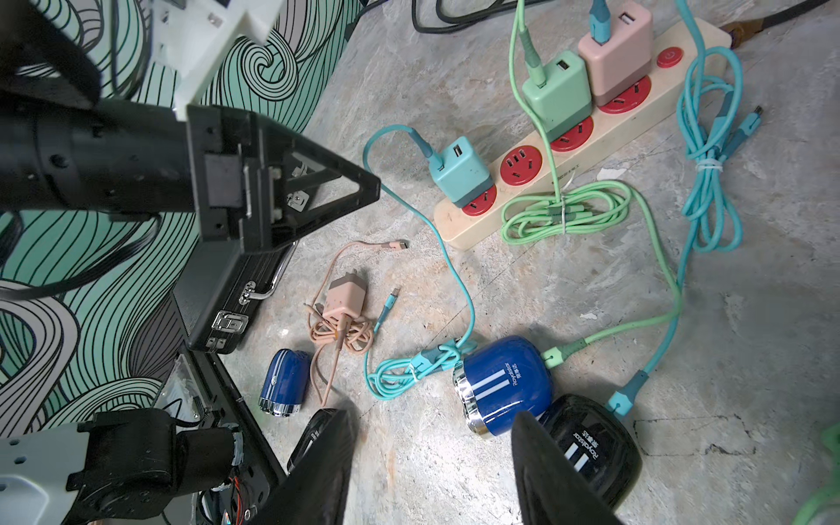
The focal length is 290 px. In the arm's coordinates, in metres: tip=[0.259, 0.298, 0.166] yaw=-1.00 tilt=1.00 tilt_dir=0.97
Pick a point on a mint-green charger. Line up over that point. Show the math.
Mint-green charger: at (556, 88)
Spot straight below the gripper: (542, 414)
Gap right in the picture: about 0.058 m
Gap up in the picture: about 0.199 m
Picture right, in the arm's axes = (cos(yaw), sin(yaw)) = (cos(-1.00), sin(-1.00)) = (0.540, -0.841)
Picture up, in the arm's axes = (-sin(yaw), cos(yaw)) = (0.841, 0.540)
Move = gap right * picture right + gap up * picture up = 0.058 * (0.540, -0.841) + 0.199 * (0.841, 0.540) = (0.199, 0.059) m
New position = tip + move = (0.259, 0.298) + (0.199, 0.059) = (0.458, 0.357) m
Length of the move = sqrt(0.199^2 + 0.059^2) = 0.208 m
Already lined up (within 0.02 m)? 0.208 >= 0.02, so no
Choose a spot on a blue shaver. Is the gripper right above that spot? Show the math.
Blue shaver: at (505, 382)
Spot straight below the gripper: (542, 414)
Gap right in the picture: about -0.016 m
Gap up in the picture: about 0.020 m
Picture right, in the arm's axes = (cos(yaw), sin(yaw)) = (cos(-1.00), sin(-1.00)) = (0.540, -0.841)
Picture up, in the arm's axes = (-sin(yaw), cos(yaw)) = (0.841, 0.540)
Move = gap right * picture right + gap up * picture up = -0.016 * (0.540, -0.841) + 0.020 * (0.841, 0.540) = (0.008, 0.024) m
New position = tip + move = (0.259, 0.298) + (0.008, 0.024) = (0.267, 0.322) m
Length of the move = sqrt(0.008^2 + 0.024^2) = 0.025 m
Lined up (within 0.02 m)? 0.025 >= 0.02, so no
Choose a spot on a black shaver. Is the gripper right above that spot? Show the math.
Black shaver: at (586, 450)
Spot straight below the gripper: (542, 414)
Gap right in the picture: about 0.029 m
Gap up in the picture: about -0.018 m
Picture right, in the arm's axes = (cos(yaw), sin(yaw)) = (cos(-1.00), sin(-1.00)) = (0.540, -0.841)
Picture up, in the arm's axes = (-sin(yaw), cos(yaw)) = (0.841, 0.540)
Move = gap right * picture right + gap up * picture up = 0.029 * (0.540, -0.841) + (-0.018) * (0.841, 0.540) = (0.001, -0.034) m
New position = tip + move = (0.259, 0.298) + (0.001, -0.034) = (0.260, 0.264) m
Length of the move = sqrt(0.001^2 + (-0.034)^2) = 0.034 m
Lined up (within 0.02 m)? 0.034 >= 0.02, so no
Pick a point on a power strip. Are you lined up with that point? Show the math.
Power strip: at (458, 225)
Spot straight below the gripper: (542, 414)
Gap right in the picture: about -0.046 m
Gap up in the picture: about 0.151 m
Picture right, in the arm's axes = (cos(yaw), sin(yaw)) = (cos(-1.00), sin(-1.00)) = (0.540, -0.841)
Picture up, in the arm's axes = (-sin(yaw), cos(yaw)) = (0.841, 0.540)
Move = gap right * picture right + gap up * picture up = -0.046 * (0.540, -0.841) + 0.151 * (0.841, 0.540) = (0.102, 0.120) m
New position = tip + move = (0.259, 0.298) + (0.102, 0.120) = (0.361, 0.418) m
Length of the move = sqrt(0.102^2 + 0.120^2) = 0.157 m
Lined up (within 0.02 m)? 0.157 >= 0.02, so no
